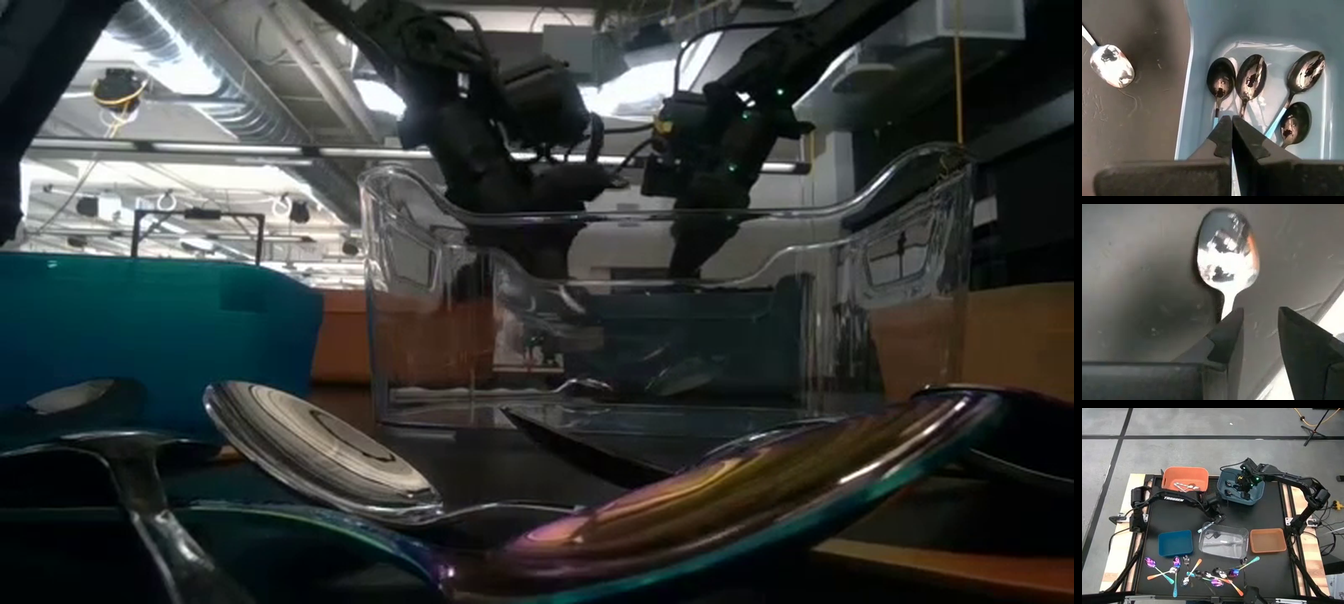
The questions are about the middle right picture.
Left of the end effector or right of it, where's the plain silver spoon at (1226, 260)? left
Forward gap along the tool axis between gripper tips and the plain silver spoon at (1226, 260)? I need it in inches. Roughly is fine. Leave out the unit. 2
